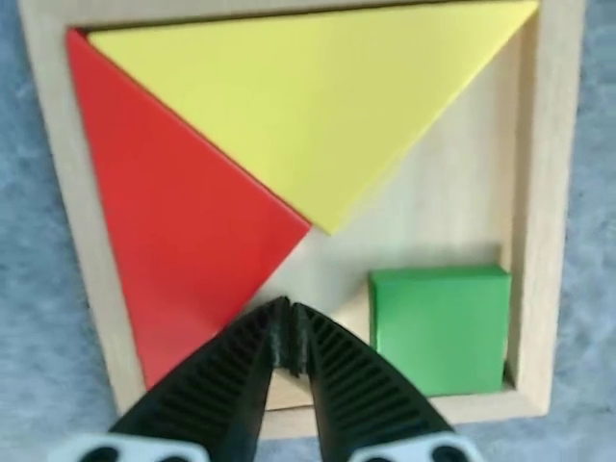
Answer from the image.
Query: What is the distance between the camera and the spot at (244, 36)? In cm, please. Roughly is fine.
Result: 9 cm
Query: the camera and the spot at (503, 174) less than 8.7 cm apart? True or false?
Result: False
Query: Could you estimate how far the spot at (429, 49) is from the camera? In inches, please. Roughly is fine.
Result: 4 in
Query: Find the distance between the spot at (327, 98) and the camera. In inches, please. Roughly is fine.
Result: 4 in
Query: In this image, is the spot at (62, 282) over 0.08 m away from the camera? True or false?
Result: True
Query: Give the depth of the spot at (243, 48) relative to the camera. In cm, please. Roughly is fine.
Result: 9 cm
